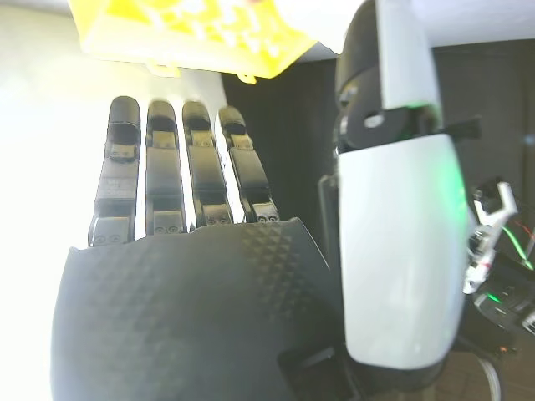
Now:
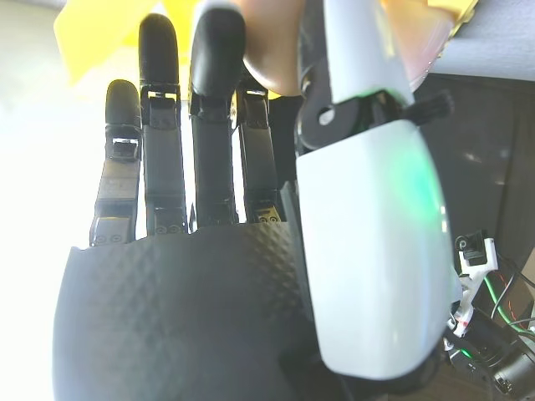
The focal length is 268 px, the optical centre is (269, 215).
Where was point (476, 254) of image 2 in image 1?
[494, 201]
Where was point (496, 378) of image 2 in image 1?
[529, 321]
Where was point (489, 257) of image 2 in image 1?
[506, 201]
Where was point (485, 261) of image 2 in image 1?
[502, 206]
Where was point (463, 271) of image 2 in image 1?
[482, 222]
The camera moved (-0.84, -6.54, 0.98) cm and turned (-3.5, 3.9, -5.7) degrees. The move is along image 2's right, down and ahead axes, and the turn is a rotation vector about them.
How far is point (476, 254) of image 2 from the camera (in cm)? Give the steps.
In image 1: (494, 201)
Lens distortion: too large to triangulate
Depth ≈ 35.7 cm
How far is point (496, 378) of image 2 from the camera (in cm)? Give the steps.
In image 1: (529, 321)
Lens distortion: too large to triangulate
Depth ≈ 29.5 cm
